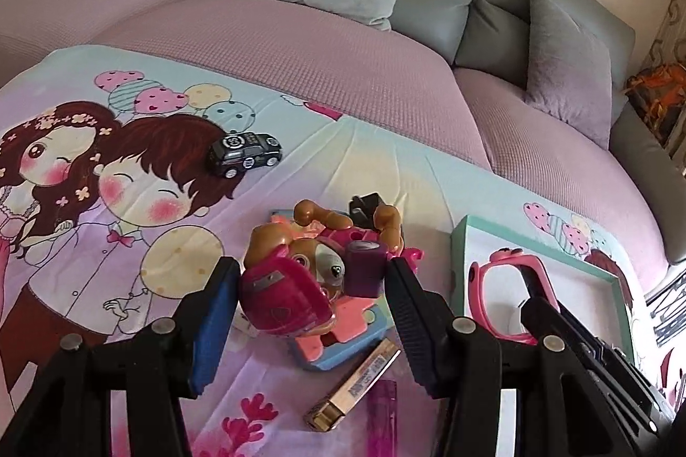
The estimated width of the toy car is 34 millimeters.
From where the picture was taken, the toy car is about 280 millimeters away.
